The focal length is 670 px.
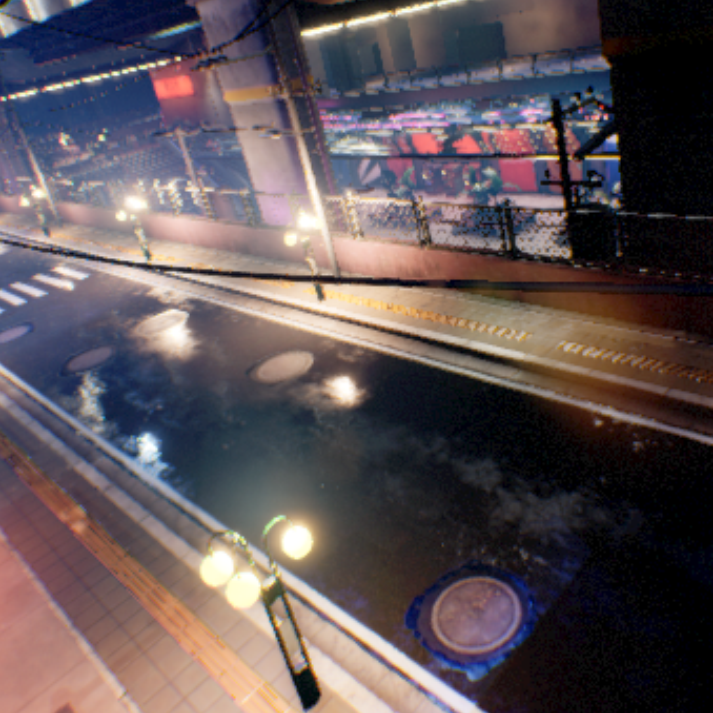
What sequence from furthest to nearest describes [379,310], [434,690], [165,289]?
[165,289]
[379,310]
[434,690]

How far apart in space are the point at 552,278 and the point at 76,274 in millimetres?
19327

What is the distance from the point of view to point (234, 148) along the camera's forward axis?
54999 mm

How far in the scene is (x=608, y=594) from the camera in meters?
7.99

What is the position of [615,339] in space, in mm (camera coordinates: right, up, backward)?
(4834, 346, -12253)

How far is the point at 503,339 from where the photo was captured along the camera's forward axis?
13291mm

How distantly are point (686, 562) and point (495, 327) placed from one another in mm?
6618

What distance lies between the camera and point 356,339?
15.4m

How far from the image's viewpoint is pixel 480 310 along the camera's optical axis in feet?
48.2

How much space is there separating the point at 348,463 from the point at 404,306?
547cm

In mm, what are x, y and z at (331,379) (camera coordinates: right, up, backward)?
(-476, -401, -14072)

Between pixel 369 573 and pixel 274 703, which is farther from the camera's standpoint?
pixel 369 573

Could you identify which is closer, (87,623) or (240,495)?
(87,623)

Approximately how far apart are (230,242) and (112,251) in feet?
22.6

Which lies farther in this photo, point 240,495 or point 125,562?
point 240,495

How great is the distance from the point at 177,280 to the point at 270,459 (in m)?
12.0

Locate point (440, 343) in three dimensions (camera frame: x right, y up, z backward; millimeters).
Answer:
(1783, 319, -14001)

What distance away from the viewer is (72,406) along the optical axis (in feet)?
52.3

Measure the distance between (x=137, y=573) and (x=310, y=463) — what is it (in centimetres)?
302

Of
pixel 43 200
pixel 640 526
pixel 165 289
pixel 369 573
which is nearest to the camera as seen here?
pixel 640 526

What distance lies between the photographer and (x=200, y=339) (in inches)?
693

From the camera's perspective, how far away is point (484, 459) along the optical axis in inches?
418

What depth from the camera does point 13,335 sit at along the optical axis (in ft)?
70.3
